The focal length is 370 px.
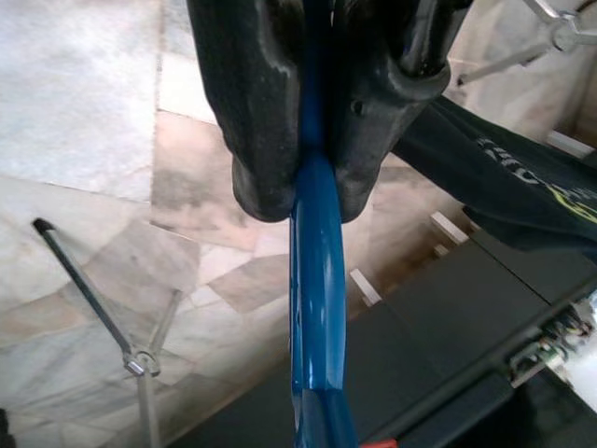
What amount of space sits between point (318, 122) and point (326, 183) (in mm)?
12

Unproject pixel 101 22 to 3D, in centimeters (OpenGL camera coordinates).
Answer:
(-35.3, 36.8, -65.5)

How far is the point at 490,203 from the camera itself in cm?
44.4

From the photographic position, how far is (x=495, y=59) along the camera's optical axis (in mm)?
1186

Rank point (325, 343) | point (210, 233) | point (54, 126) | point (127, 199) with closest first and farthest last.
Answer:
point (325, 343), point (54, 126), point (127, 199), point (210, 233)

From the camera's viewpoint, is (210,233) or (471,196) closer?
(471,196)

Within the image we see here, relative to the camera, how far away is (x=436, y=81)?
2.41 inches

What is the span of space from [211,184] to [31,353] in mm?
697

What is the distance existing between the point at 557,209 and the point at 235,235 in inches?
34.08

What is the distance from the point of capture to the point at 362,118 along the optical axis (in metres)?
0.065

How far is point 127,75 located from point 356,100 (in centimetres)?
79.8

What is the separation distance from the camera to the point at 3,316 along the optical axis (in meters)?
0.906

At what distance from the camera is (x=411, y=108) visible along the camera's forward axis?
0.204 ft

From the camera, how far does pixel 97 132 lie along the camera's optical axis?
761 millimetres

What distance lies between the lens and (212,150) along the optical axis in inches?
35.85

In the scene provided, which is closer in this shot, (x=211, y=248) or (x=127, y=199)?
(x=127, y=199)

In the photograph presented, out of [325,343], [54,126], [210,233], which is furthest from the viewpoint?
[210,233]

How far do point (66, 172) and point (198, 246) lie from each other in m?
0.397

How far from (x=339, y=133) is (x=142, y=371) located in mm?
822

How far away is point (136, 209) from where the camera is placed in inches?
35.81

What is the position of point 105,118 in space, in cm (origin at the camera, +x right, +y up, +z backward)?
(-39.5, 22.6, -75.2)

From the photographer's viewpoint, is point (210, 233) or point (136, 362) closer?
point (136, 362)

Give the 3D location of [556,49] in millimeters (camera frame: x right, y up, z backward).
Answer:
(536, 373, -762)
